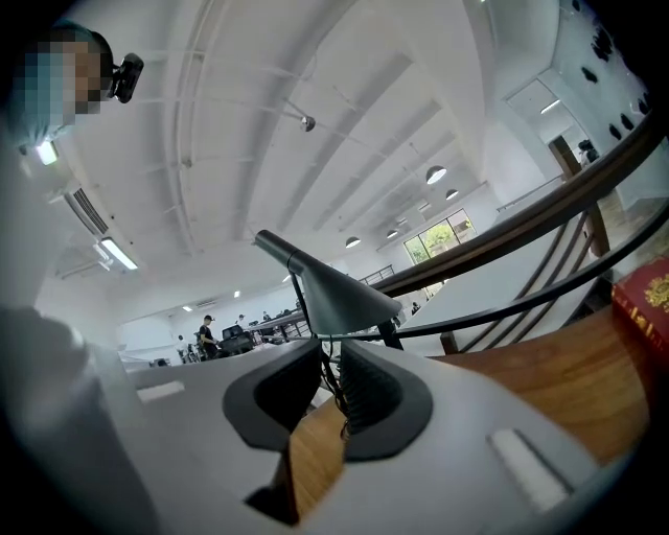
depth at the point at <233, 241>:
15 ft
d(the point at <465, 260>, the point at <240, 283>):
17 ft
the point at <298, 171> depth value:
11 ft
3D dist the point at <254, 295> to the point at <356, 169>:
18 ft
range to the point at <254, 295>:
18 ft
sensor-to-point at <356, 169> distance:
13 ft
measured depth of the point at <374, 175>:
14 ft
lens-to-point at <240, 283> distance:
15 ft
